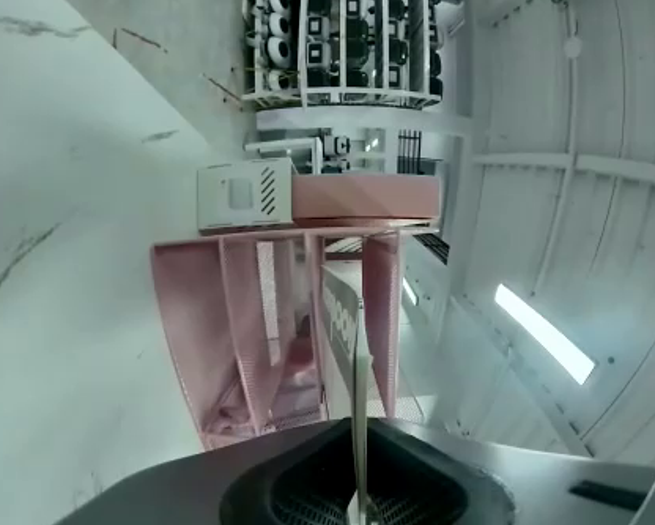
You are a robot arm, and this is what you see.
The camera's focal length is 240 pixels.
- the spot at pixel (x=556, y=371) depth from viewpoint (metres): 1.4
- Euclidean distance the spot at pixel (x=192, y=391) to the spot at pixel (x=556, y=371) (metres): 2.7
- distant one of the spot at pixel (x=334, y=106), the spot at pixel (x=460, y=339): spot at pixel (x=460, y=339)
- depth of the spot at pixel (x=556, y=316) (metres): 1.6
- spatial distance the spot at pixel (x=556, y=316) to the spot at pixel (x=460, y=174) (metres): 2.2
